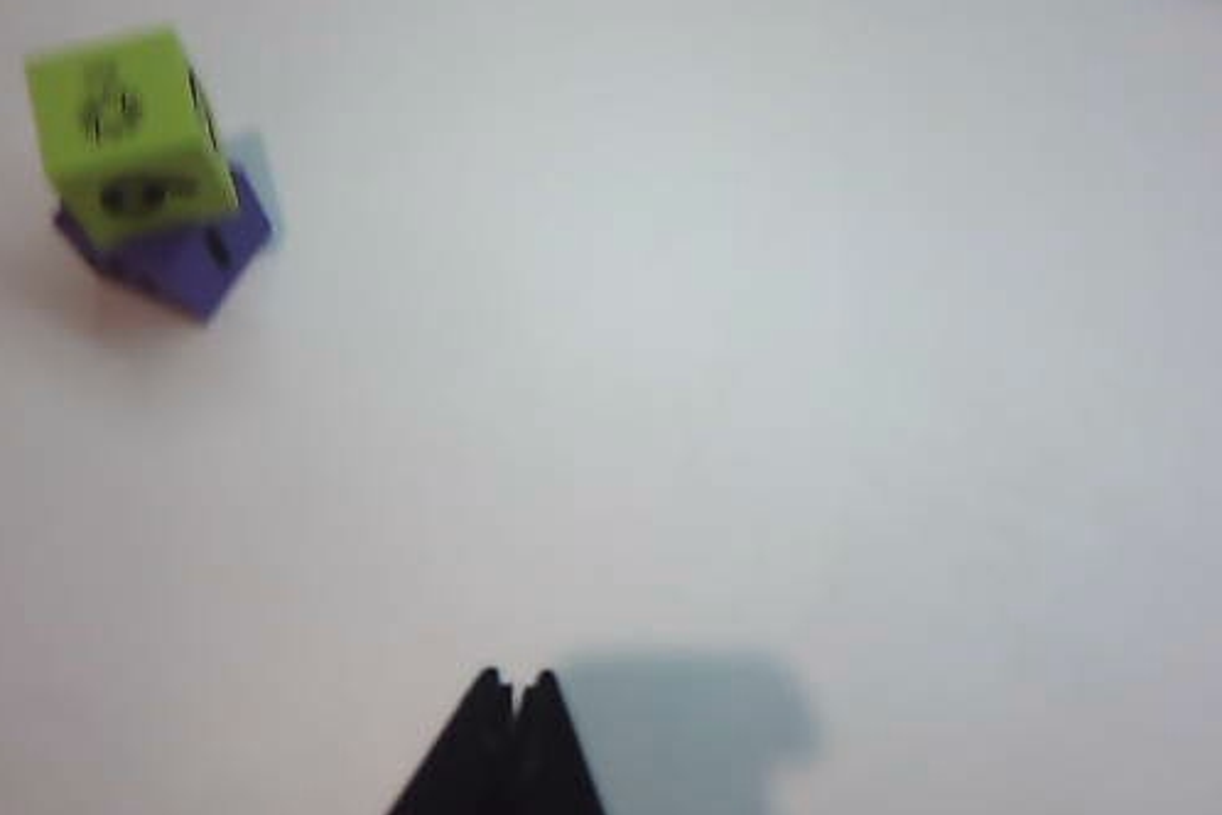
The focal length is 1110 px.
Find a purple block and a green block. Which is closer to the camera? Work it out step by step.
Purple block: at (185, 266), depth ≈ 41.5 cm
Green block: at (131, 153), depth ≈ 37.1 cm
Compare the depths: 37.1 < 41.5
Closer: green block
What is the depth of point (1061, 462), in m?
0.448
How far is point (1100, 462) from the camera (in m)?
0.449
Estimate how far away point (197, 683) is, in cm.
39.3
